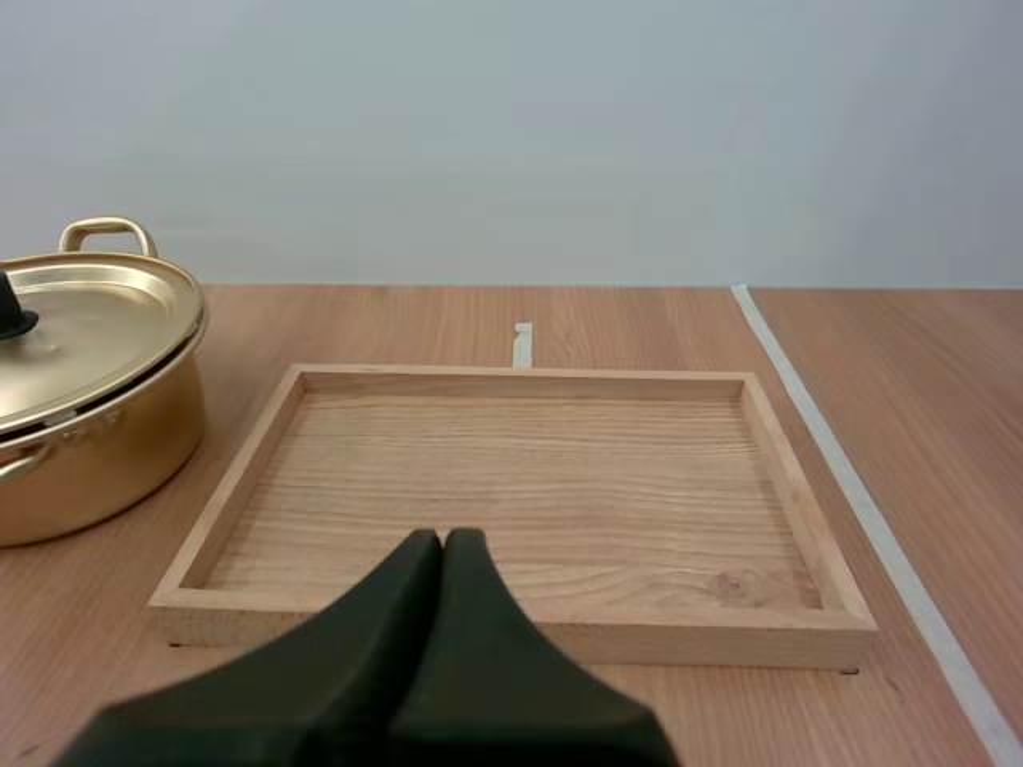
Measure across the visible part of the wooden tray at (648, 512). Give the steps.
Physical size ≈ 25.9 cm
Opposite edges: (207, 505), (826, 522)
Apparent size = sqrt((826 - 207)^2 + (522 - 505)^2) = 619 px
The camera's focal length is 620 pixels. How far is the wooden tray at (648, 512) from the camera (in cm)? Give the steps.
Depth = focal length * physical size / apparent size = 620 * 25.9 / 619 = 25.9 cm
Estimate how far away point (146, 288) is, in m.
0.332
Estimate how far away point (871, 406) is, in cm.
35.3
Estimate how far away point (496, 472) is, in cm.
30.1
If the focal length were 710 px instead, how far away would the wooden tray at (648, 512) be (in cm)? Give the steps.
Depth = focal length * physical size / apparent size = 710 * 25.9 / 619 = 29.7 cm
